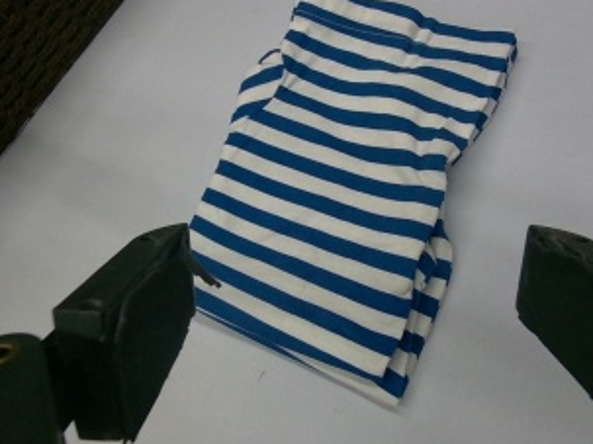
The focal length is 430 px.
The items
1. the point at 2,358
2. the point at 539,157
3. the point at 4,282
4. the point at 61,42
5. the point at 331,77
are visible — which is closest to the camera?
the point at 2,358

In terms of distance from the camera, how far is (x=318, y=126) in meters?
0.245

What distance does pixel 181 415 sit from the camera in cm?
22.5

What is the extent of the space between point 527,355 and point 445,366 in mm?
35

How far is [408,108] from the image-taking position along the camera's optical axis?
0.737 feet

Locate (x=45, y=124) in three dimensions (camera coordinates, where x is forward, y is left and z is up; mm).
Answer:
(374, 214, 84)

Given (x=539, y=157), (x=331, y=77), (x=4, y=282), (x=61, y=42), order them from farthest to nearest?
(x=61, y=42) → (x=4, y=282) → (x=331, y=77) → (x=539, y=157)

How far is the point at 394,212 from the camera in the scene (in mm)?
209

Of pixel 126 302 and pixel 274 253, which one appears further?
pixel 274 253

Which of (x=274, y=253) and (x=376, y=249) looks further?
(x=274, y=253)

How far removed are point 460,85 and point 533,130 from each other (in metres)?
0.045

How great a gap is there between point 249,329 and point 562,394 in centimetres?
14.3

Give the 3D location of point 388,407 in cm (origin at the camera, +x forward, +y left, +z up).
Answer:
(19.1, -4.2, -8.5)

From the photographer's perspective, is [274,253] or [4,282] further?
[4,282]

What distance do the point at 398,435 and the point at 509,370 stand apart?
0.185ft

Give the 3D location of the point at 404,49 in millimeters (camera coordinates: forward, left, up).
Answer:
(242, -62, 100)

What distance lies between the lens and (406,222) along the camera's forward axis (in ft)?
0.662

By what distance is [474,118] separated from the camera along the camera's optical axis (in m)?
0.215

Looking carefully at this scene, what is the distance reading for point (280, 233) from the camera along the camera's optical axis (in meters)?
0.232

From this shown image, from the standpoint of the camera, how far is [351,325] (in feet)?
0.643

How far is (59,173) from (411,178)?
0.275 metres

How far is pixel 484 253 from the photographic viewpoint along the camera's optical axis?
203mm

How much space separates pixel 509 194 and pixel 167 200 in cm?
21.0
